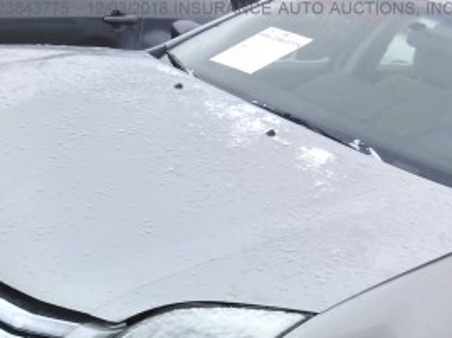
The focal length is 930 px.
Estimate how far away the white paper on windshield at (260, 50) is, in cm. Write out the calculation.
Opposite edges: (210, 58), (311, 39)
Real span ≈ 37.1 cm
Span in pixels = √((311 - 210)² + (58 - 39)²) = 103 px
Distance = focal length × real span / span in pixels = 930 × 37.1 / 103 = 335.0 cm
